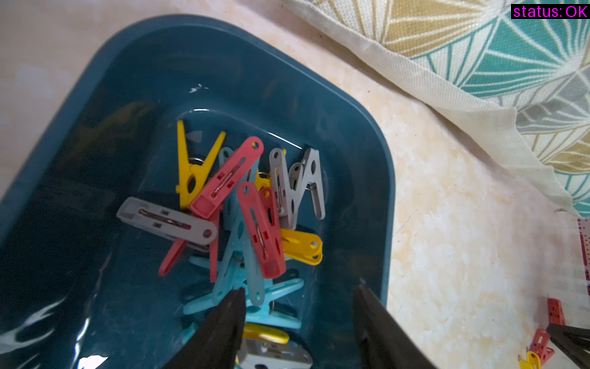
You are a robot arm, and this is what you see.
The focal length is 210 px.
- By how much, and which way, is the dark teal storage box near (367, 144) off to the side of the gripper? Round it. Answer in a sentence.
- Centering the tool tip on the dark teal storage box near (367, 144) calls for a sideways translation of 5 centimeters right.
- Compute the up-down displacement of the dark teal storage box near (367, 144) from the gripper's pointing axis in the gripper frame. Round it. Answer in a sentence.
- For the arm to point straight at the dark teal storage box near (367, 144), its up/down shift in the gripper's own frame is 4 centimeters up.
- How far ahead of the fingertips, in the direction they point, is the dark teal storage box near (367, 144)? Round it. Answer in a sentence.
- The axial distance from the jaws to the dark teal storage box near (367, 144) is 8 centimeters.
